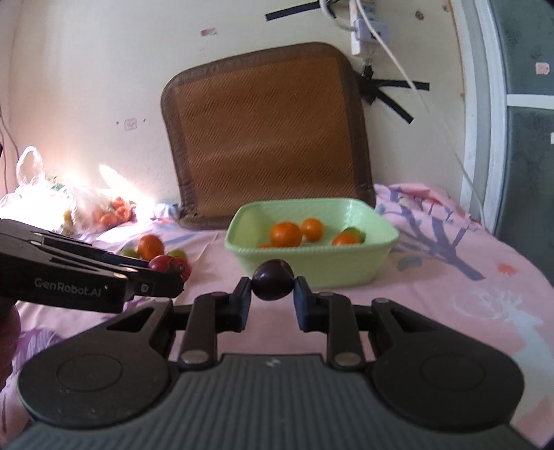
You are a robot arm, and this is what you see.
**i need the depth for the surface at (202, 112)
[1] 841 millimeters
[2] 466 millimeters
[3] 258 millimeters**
[2]

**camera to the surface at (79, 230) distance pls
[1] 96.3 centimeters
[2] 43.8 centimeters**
[2]

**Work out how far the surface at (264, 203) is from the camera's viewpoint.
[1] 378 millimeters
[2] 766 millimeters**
[1]

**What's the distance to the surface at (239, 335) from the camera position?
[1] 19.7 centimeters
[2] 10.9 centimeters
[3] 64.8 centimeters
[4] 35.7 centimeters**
[1]

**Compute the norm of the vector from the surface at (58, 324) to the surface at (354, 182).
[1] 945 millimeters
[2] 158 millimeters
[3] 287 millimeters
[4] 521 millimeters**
[4]

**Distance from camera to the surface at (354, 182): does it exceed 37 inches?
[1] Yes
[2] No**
[2]

